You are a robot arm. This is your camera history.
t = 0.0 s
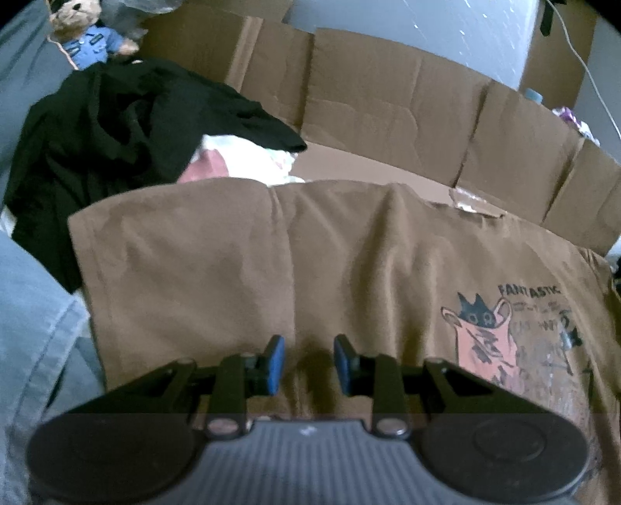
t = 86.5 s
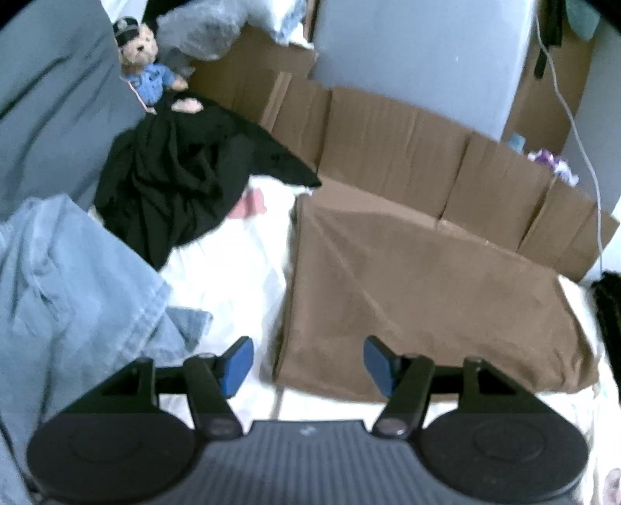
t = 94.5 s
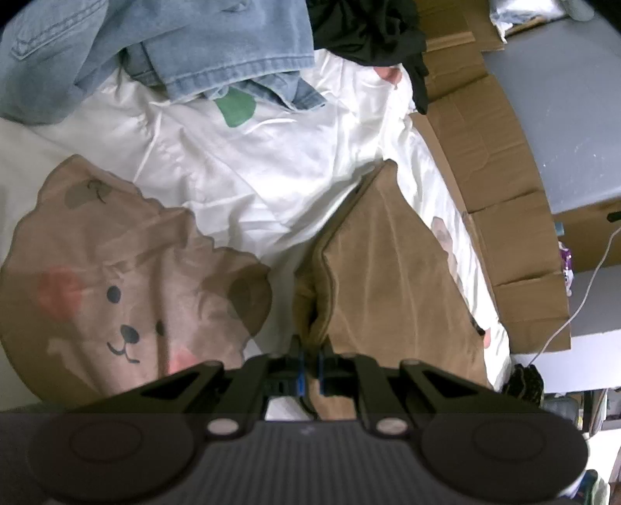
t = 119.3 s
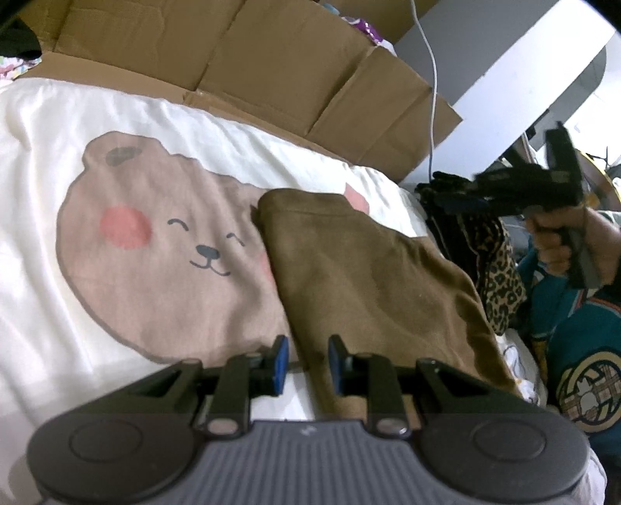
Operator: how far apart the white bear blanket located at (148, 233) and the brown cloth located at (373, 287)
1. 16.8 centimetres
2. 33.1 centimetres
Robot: 1
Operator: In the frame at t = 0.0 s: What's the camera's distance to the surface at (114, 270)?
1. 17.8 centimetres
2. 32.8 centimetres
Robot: 1
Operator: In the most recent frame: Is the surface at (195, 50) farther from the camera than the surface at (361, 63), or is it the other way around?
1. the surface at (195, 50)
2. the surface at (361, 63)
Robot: 2
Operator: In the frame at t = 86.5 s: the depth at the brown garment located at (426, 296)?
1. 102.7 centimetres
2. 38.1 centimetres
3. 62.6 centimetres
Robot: 2
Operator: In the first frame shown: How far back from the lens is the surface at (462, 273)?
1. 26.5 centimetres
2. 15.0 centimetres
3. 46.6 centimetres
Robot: 1
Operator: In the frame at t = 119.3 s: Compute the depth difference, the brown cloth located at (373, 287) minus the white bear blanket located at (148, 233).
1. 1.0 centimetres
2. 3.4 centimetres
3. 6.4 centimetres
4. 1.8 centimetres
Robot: 3
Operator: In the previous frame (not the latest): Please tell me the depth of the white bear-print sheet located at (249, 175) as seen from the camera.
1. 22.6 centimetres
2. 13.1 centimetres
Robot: 1
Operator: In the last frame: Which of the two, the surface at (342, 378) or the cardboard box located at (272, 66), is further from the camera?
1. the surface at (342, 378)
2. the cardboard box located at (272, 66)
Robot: 2
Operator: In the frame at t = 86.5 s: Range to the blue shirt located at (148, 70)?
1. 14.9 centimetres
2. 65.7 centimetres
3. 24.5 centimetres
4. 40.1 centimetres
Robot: 4
